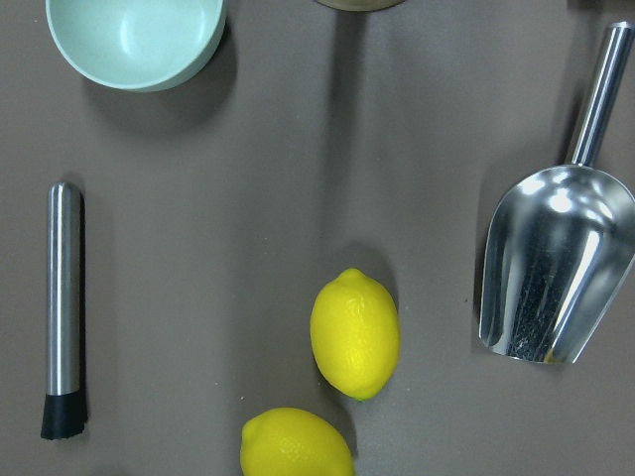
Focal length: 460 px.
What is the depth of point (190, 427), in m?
0.381
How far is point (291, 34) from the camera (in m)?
0.372
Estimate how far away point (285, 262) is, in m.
0.372
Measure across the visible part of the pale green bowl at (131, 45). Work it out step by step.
Actual size ≈ 11.6 cm
Edge pixels: (57, 45), (216, 45)
Size in pixels = 216 - 57 = 159 px
